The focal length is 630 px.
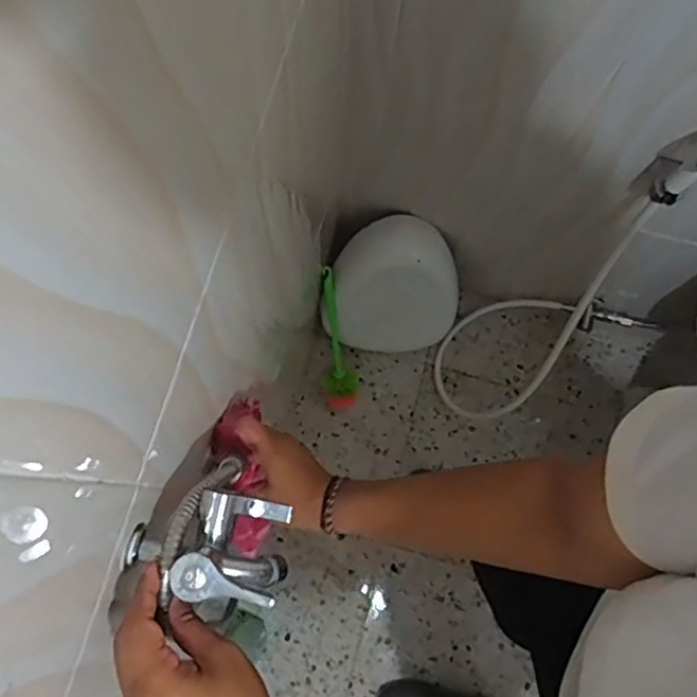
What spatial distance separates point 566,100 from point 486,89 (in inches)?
3.99

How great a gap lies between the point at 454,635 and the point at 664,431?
3.504ft

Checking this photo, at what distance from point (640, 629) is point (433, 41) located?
669mm

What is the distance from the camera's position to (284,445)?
58.6 centimetres

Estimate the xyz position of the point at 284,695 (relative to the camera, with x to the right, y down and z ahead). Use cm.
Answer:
(-12.6, 68.2, 125.4)

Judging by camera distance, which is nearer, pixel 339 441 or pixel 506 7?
pixel 506 7

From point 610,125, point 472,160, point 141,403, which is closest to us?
point 141,403

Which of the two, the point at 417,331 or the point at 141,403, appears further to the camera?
the point at 417,331

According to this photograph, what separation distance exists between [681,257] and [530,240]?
272mm

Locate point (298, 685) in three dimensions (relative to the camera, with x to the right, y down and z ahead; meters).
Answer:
(-0.099, 0.667, 1.261)

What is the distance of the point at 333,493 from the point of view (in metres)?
0.566

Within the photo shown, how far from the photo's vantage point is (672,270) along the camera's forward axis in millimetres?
1200

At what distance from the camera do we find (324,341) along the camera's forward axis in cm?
141.1

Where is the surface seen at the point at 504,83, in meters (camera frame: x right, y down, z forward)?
(0.196, -0.333, 0.794)

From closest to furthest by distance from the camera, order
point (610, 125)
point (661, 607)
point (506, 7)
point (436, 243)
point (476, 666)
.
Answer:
1. point (661, 607)
2. point (506, 7)
3. point (610, 125)
4. point (436, 243)
5. point (476, 666)

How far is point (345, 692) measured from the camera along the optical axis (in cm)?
126.6

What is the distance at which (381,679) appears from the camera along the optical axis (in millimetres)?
1272

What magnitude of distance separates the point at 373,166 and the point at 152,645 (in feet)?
2.826

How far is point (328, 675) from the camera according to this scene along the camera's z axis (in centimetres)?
127.2

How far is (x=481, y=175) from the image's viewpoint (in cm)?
103.0

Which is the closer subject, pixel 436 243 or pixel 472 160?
pixel 472 160

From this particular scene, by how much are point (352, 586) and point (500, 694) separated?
350 millimetres

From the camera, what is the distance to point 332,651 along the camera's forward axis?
128.3 centimetres
